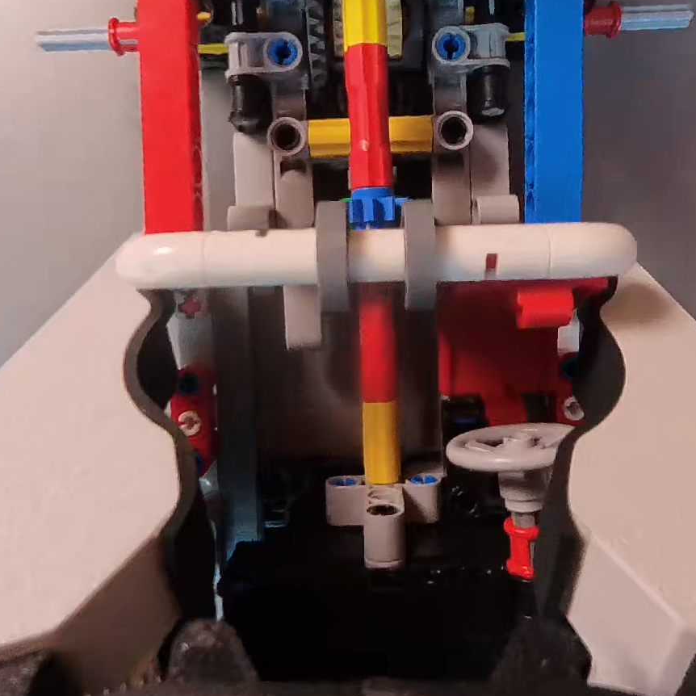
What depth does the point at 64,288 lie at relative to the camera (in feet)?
0.523

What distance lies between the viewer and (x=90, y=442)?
84 millimetres

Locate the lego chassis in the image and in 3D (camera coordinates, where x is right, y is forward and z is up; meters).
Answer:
(362, 105), at (0.003, 0.103, 0.040)

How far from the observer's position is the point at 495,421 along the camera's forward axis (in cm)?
11.4

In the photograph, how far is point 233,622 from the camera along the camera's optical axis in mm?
110

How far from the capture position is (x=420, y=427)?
13.1 cm

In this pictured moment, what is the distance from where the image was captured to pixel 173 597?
0.075 meters
